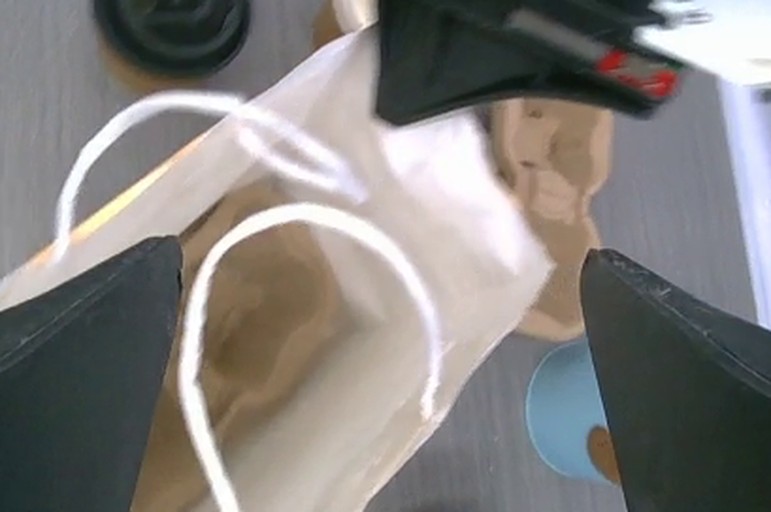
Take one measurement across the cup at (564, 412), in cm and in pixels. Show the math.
True span ≈ 9.4 cm
Endpoints: (551, 352), (579, 477)
Span in pixels = √((579 − 551)² + (477 − 352)²) = 128 px
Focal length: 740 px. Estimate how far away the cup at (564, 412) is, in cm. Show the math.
Distance from the camera = focal length × true span / span in pixels = 740 × 9.4 / 128 = 54.3 cm
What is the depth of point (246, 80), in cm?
53.1
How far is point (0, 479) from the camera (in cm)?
8.3
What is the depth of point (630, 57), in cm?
20.1
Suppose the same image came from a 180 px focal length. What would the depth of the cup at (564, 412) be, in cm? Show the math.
Distance from the camera = focal length × true span / span in pixels = 180 × 9.4 / 128 = 13.2 cm
